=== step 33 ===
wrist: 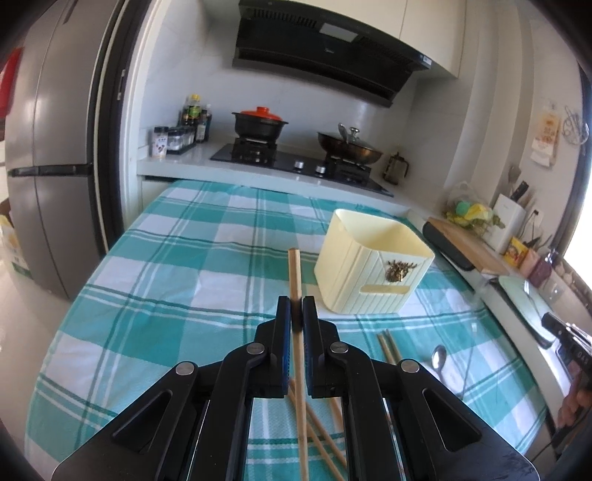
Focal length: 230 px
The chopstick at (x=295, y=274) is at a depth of 5 inches.
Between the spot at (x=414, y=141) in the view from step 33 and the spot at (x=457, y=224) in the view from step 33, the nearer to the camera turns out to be the spot at (x=457, y=224) in the view from step 33.
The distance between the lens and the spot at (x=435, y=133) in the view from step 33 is 36 inches.
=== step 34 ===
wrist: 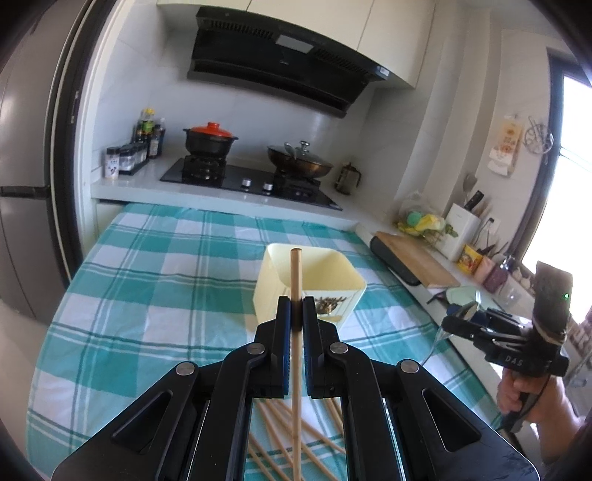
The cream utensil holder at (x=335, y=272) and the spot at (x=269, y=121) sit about 40 inches from each other.
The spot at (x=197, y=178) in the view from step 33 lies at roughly 26 inches from the camera.
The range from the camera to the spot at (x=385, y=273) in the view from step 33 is 12 inches.
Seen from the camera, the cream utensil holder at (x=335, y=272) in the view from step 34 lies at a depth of 18 inches.
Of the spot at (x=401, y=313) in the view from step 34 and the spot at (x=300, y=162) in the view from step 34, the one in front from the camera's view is the spot at (x=401, y=313) in the view from step 34.
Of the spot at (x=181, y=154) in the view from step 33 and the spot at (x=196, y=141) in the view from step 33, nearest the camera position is the spot at (x=181, y=154) in the view from step 33.
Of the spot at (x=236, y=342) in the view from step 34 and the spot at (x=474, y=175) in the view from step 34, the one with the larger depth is the spot at (x=474, y=175) in the view from step 34.
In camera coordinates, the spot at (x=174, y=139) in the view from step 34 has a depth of 40 inches.
